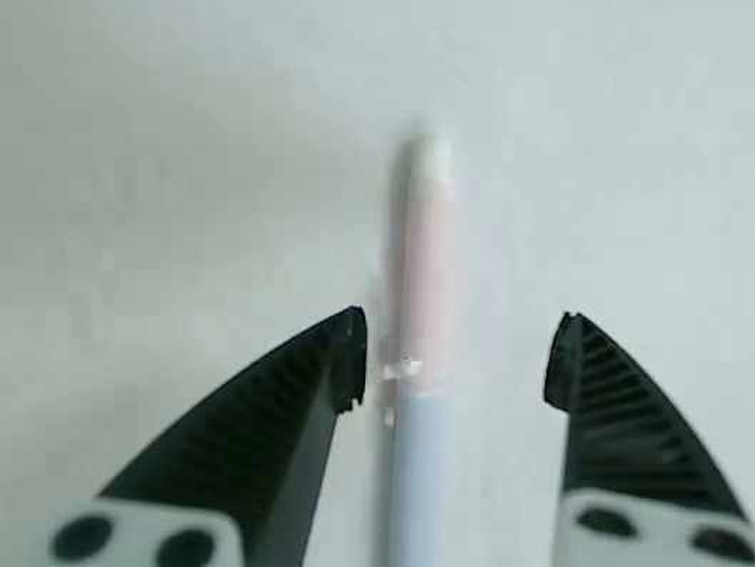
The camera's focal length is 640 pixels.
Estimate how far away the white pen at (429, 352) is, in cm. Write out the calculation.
Real size: about 1.4 cm
Endpoints: (400, 351), (446, 353)
Apparent size = sqrt((446 - 400)^2 + (353 - 351)^2) = 46 px
Distance from the camera = focal length * real size / apparent size = 640 * 1.4 / 46 = 19.5 cm
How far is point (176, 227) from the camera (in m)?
0.173
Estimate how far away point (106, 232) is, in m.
0.169
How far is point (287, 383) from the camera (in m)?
0.109
